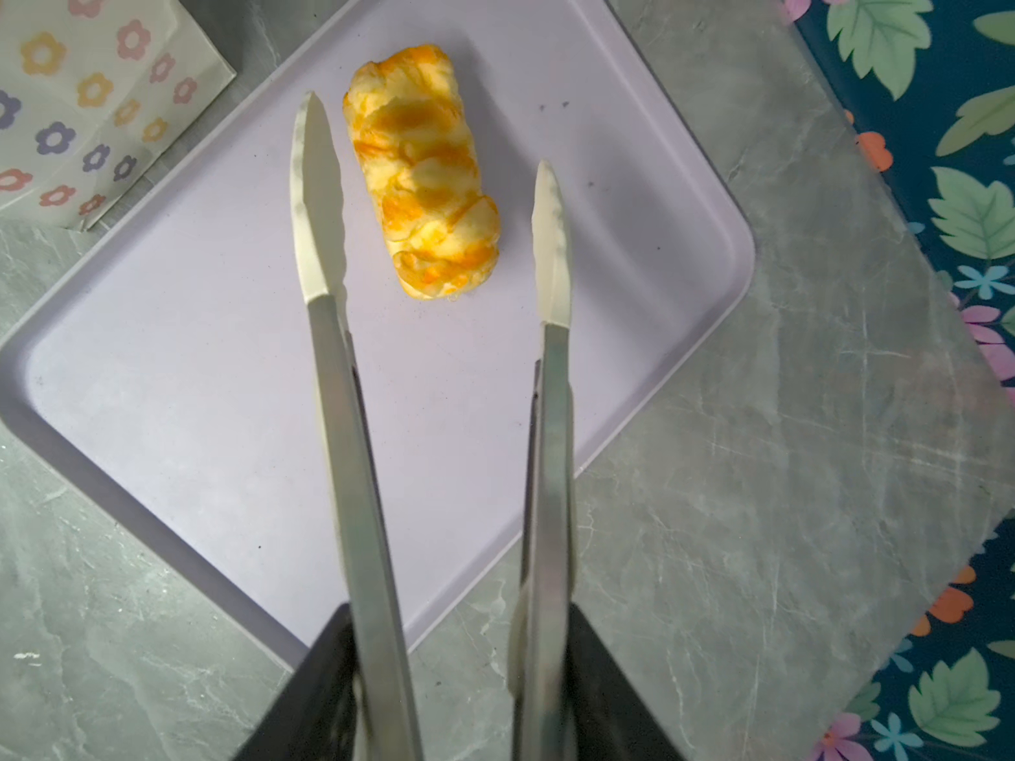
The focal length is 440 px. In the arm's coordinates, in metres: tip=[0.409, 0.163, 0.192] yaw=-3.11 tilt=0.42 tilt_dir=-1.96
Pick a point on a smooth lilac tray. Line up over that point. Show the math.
Smooth lilac tray: at (179, 376)
Spot straight below the gripper: (396, 439)
Gap right in the picture ≈ -0.118 m
Gap up in the picture ≈ 0.037 m
Picture right, in the arm's axes = (cos(yaw), sin(yaw)) = (cos(-3.11), sin(-3.11)) = (-1.000, -0.032)
Picture up, in the arm's axes = (-sin(yaw), cos(yaw)) = (0.032, -1.000)
Move = gap right × picture right + gap up × picture up = -0.118 × (-1.000, -0.032) + 0.037 × (0.032, -1.000) = (0.119, -0.033) m
Goal = tip + move = (0.409, 0.163) + (0.119, -0.033) = (0.528, 0.130) m
Distance to move = √(0.119² + (-0.033)²) = 0.123 m
Already lined up (within 0.02 m)? 0.123 ≥ 0.02, so no
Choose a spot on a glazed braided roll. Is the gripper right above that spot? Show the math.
Glazed braided roll: at (423, 173)
Spot straight below the gripper: (396, 439)
Gap right in the picture ≈ 0.011 m
Gap up in the picture ≈ 0.130 m
Picture right, in the arm's axes = (cos(yaw), sin(yaw)) = (cos(-3.11), sin(-3.11)) = (-1.000, -0.032)
Picture up, in the arm's axes = (-sin(yaw), cos(yaw)) = (0.032, -1.000)
Move = gap right × picture right + gap up × picture up = 0.011 × (-1.000, -0.032) + 0.130 × (0.032, -1.000) = (-0.007, -0.130) m
Goal = tip + move = (0.409, 0.163) + (-0.007, -0.130) = (0.402, 0.033) m
Distance to move = √((-0.007)² + (-0.130)²) = 0.130 m
Lined up (within 0.02 m)? 0.130 ≥ 0.02, so no
